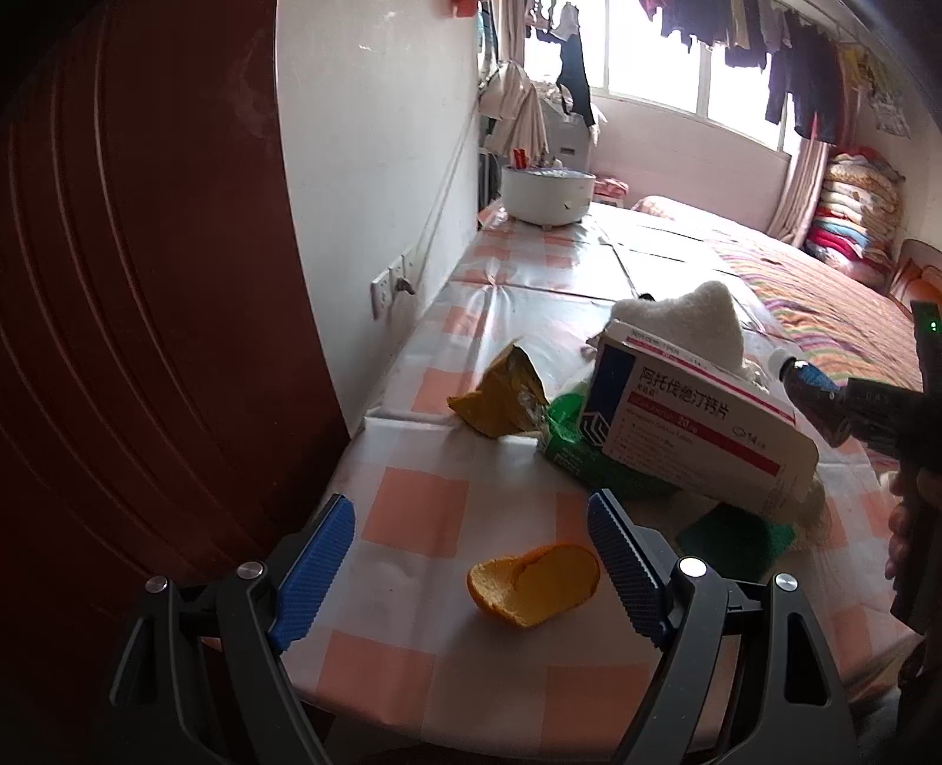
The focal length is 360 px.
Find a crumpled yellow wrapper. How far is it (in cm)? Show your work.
Pixel: (501, 401)
Opposite edges: (476, 432), (539, 376)
Apparent size = sqrt((539 - 476)^2 + (432 - 376)^2) = 84 px
Real size: about 5.9 cm
Distance = focal length * real size / apparent size = 360 * 5.9 / 84 = 25.3 cm
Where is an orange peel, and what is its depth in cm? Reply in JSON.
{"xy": [533, 583], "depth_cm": 15.8}
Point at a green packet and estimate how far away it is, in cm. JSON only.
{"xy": [566, 436], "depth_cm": 23.1}
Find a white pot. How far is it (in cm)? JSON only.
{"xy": [548, 192], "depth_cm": 59.7}
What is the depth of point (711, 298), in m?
0.20
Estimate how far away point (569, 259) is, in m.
0.53
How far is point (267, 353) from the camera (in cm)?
22.0
